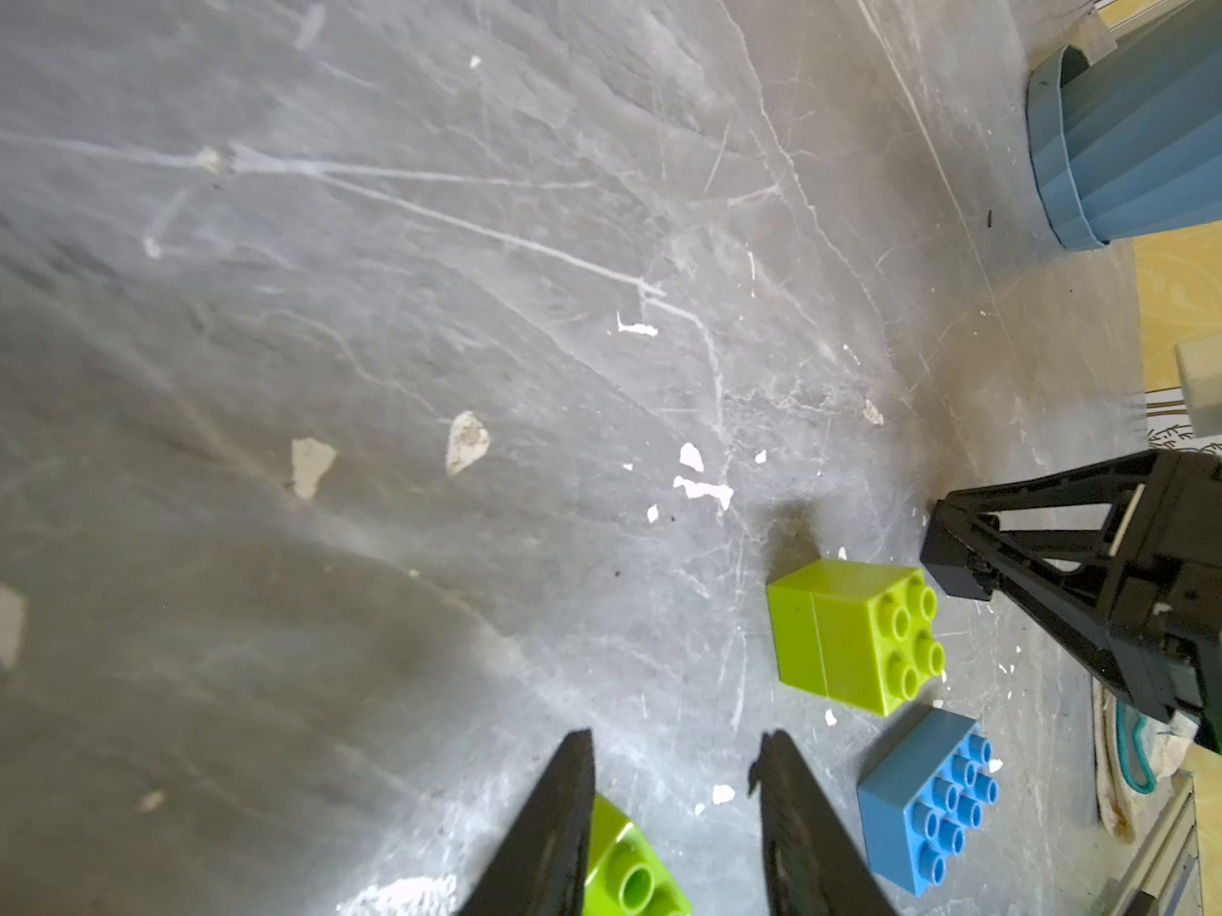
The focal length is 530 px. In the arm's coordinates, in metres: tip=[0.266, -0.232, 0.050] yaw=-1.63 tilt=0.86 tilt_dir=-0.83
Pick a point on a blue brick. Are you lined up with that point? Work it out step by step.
Blue brick: at (924, 809)
Where the gripper would land if lowered vertically: (556, 699)
Gap right in the picture ≈ 0.135 m
Gap up in the picture ≈ -0.056 m
Picture right, in the arm's axes = (cos(yaw), sin(yaw)) = (cos(-1.63), sin(-1.63)) = (-0.059, -0.998)
Picture up, in the arm's axes = (-sin(yaw), cos(yaw)) = (0.998, -0.059)
Move = gap right × picture right + gap up × picture up = 0.135 × (-0.059, -0.998) + (-0.056) × (0.998, -0.059) = (-0.064, -0.131) m
Goal = tip + move = (0.266, -0.232) + (-0.064, -0.131) = (0.202, -0.363) m
Length of the move = √((-0.064)² + (-0.131)²) = 0.146 m
Lined up (within 0.02 m)? 0.146 ≥ 0.02, so no
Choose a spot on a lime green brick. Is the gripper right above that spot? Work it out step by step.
Lime green brick: at (635, 884)
Where the gripper would land if lowered vertically: (556, 699)
Gap right in the picture ≈ 0.010 m
Gap up in the picture ≈ -0.034 m
Picture right, in the arm's axes = (cos(yaw), sin(yaw)) = (cos(-1.63), sin(-1.63)) = (-0.059, -0.998)
Picture up, in the arm's axes = (-sin(yaw), cos(yaw)) = (0.998, -0.059)
Move = gap right × picture right + gap up × picture up = 0.010 × (-0.059, -0.998) + (-0.034) × (0.998, -0.059) = (-0.035, -0.008) m
Goal = tip + move = (0.266, -0.232) + (-0.035, -0.008) = (0.231, -0.240) m
Length of the move = √((-0.035)² + (-0.008)²) = 0.036 m
Lined up (within 0.02 m)? 0.036 ≥ 0.02, so no
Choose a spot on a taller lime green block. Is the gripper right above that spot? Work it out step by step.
Taller lime green block: at (853, 635)
Where the gripper would land if lowered vertically: (556, 699)
Gap right in the picture ≈ 0.076 m
Gap up in the picture ≈ 0.009 m
Picture right, in the arm's axes = (cos(yaw), sin(yaw)) = (cos(-1.63), sin(-1.63)) = (-0.059, -0.998)
Picture up, in the arm's axes = (-sin(yaw), cos(yaw)) = (0.998, -0.059)
Move = gap right × picture right + gap up × picture up = 0.076 × (-0.059, -0.998) + 0.009 × (0.998, -0.059) = (0.004, -0.076) m
Goal = tip + move = (0.266, -0.232) + (0.004, -0.076) = (0.270, -0.308) m
Length of the move = √(0.004² + (-0.076)²) = 0.076 m
Lined up (within 0.02 m)? 0.076 ≥ 0.02, so no
